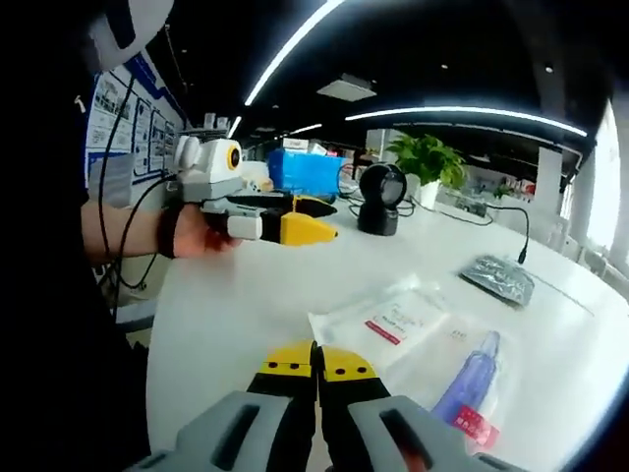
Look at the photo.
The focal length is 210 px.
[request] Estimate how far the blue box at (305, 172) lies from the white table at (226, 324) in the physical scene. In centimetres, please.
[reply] It comes to 57.1cm.
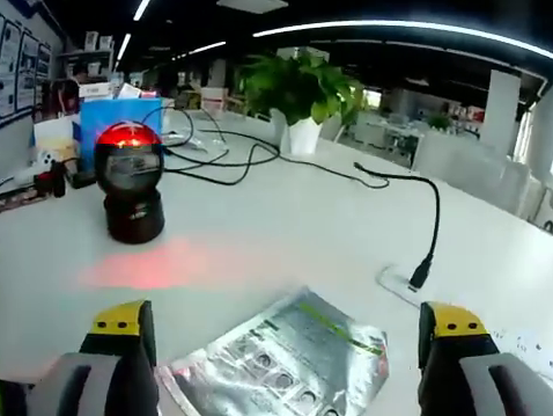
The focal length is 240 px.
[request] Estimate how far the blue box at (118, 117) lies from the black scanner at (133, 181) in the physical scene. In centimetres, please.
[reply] It comes to 35.3cm.
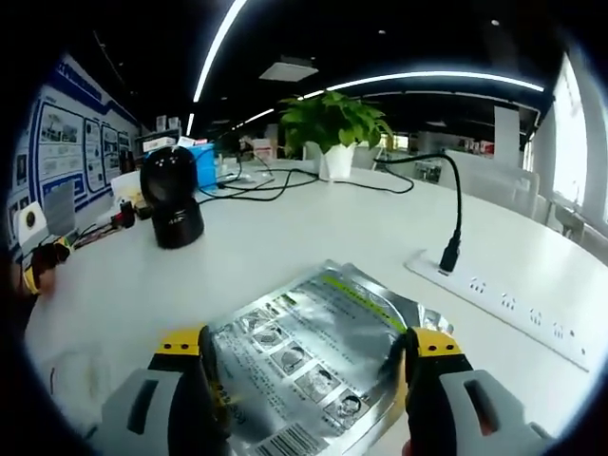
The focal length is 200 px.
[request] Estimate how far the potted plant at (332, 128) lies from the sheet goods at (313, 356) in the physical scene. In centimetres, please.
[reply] It comes to 59.0cm.
